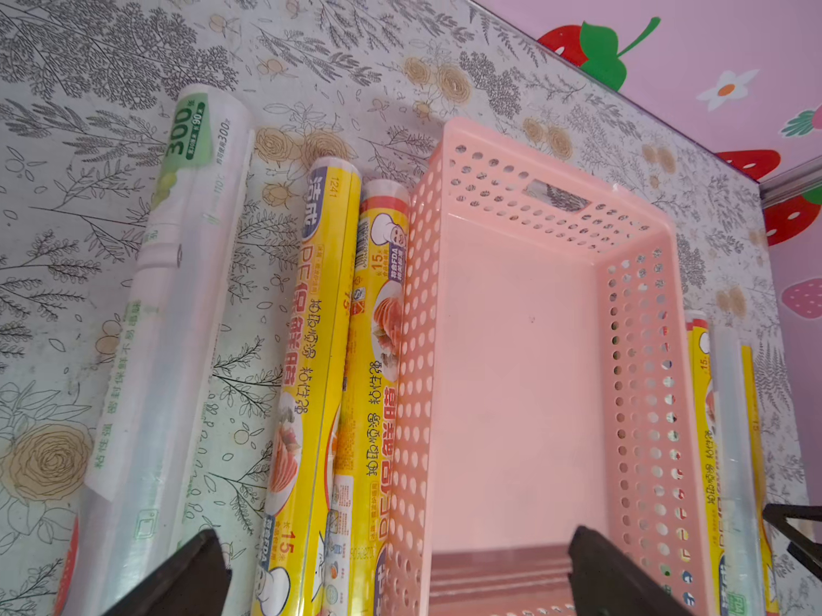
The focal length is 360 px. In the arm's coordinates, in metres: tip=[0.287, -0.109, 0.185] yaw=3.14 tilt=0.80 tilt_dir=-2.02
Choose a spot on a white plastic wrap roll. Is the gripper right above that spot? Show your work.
White plastic wrap roll: pixel (165, 314)
Going straight down, the gripper lands at: (313, 479)
Error right in the image ≈ -0.083 m
Error up in the image ≈ 0.084 m
Image right, in the arm's axes = (cos(yaw), sin(yaw)) = (cos(3.14), sin(3.14)) = (-1.000, 0.002)
Image up, in the arm's axes = (-sin(yaw), cos(yaw)) = (-0.002, -1.000)
Move = error right × image right + error up × image up = -0.083 × (-1.000, 0.002) + 0.084 × (-0.002, -1.000) = (0.083, -0.084) m
Target = tip + move = (0.287, -0.109) + (0.083, -0.084) = (0.370, -0.193) m
Length of the move = √(0.083² + (-0.084)²) = 0.118 m
Lined up (within 0.02 m)? 0.118 ≥ 0.02, so no
